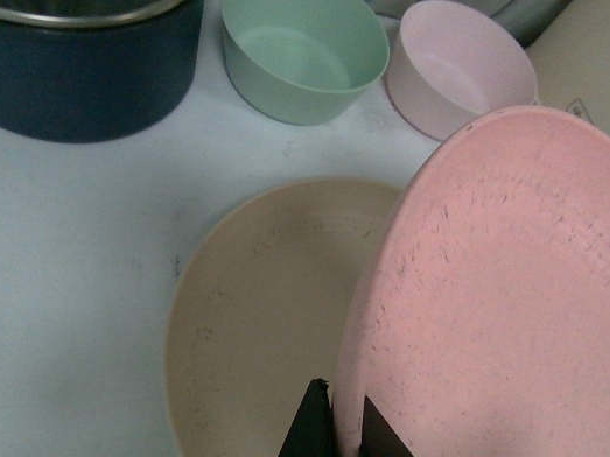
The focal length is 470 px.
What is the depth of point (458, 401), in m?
0.134
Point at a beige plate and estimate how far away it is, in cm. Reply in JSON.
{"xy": [259, 338], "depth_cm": 24.4}
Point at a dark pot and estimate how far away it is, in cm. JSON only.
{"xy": [61, 69], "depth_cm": 21.6}
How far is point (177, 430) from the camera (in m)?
0.203
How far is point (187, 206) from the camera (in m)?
0.276
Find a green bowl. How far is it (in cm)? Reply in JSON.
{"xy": [305, 57], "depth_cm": 35.2}
